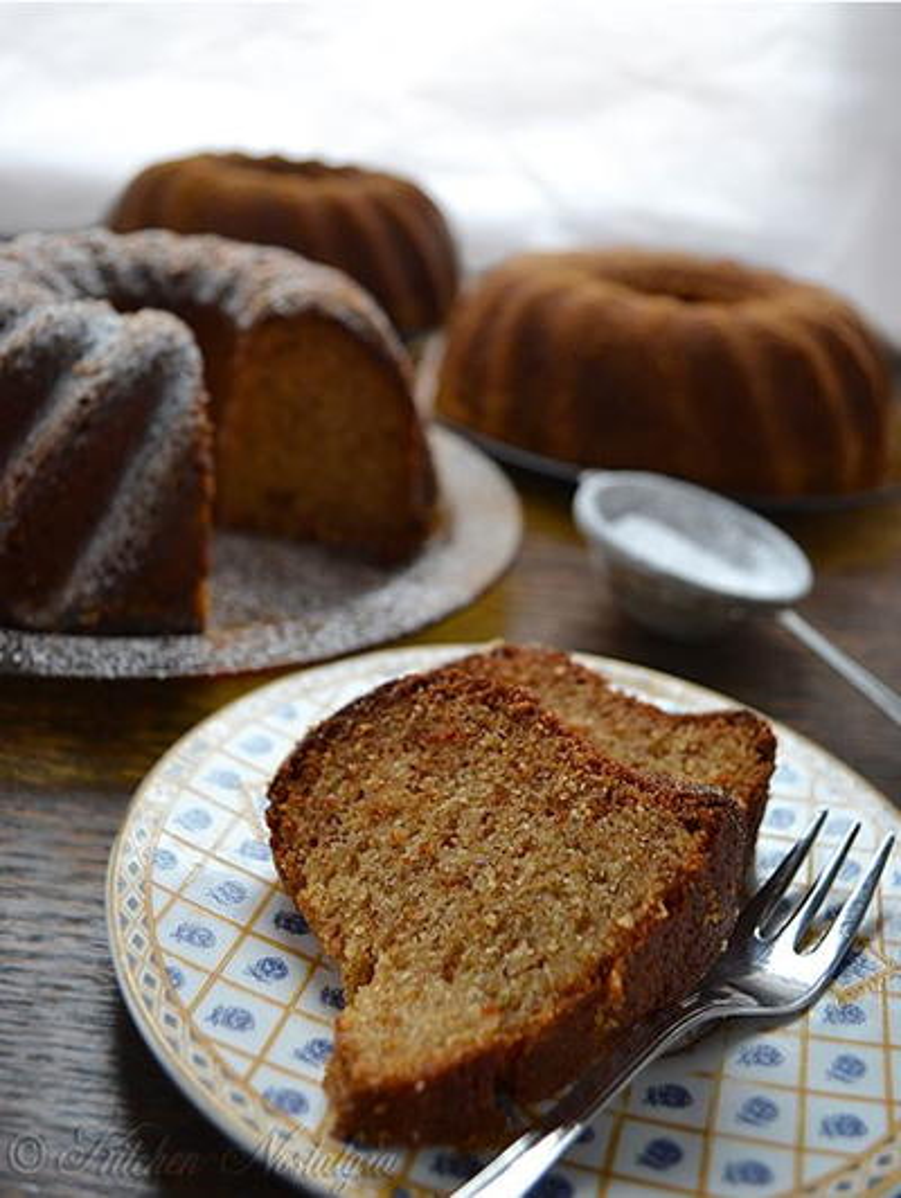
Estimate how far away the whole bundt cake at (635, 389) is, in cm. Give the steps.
Endpoints: (447, 324), (894, 409)
Actual span: about 19.9 cm
Apparent span = sqrt((894 - 447)^2 + (409 - 324)^2) = 455 px
Focal length: about 1240 px
Depth = focal length * actual span / apparent span = 1240 * 19.9 / 455 = 54.2 cm
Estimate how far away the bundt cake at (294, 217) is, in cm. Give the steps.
Endpoints: (136, 175), (456, 298)
Actual span: about 18.6 cm
Apparent span = sqrt((456 - 136)^2 + (298 - 175)^2) = 343 px
Depth = focal length * actual span / apparent span = 1240 * 18.6 / 343 = 67.2 cm
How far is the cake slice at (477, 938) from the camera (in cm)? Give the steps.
Endpoints: (270, 845), (748, 845)
Actual span: about 9.9 cm
Apparent span = 748 - 270 = 478 px
Depth = focal length * actual span / apparent span = 1240 * 9.9 / 478 = 25.7 cm
